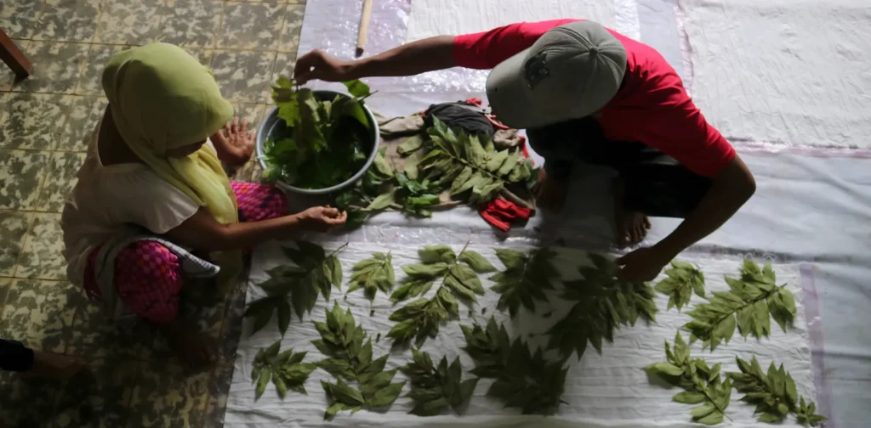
[INFO] farther item, the gray baseball cap at 558,76 vs the leaf arrangement on cloth at 353,366: the leaf arrangement on cloth
[INFO] less depth (the point at 725,366 vs the woman wearing headscarf at 168,194): the woman wearing headscarf at 168,194
[INFO] 3D distance between the point at 186,172 and the leaf arrangement on cloth at 353,366: 2 ft
